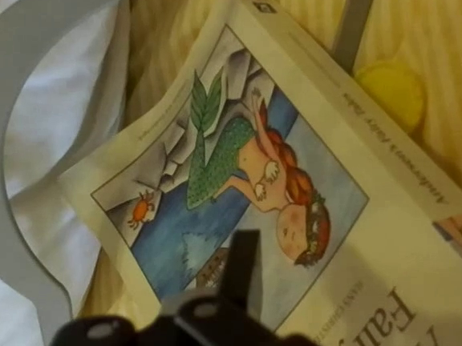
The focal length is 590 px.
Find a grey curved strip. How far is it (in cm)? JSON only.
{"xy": [24, 32], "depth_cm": 19.5}
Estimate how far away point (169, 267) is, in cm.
23.3
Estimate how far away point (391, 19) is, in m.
0.218
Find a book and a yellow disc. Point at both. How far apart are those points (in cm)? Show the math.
Book: at (266, 150), depth ≈ 21.5 cm
Yellow disc: at (391, 84), depth ≈ 21.9 cm
Gap across the image ≈ 5.2 cm
Depth gap = 21.9 - 21.5 = 0.4 cm
Total distance = √(gap across the image² + depth gap²) = √(5.2² + 0.4²) = 5.2 cm
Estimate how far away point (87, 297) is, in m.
0.304
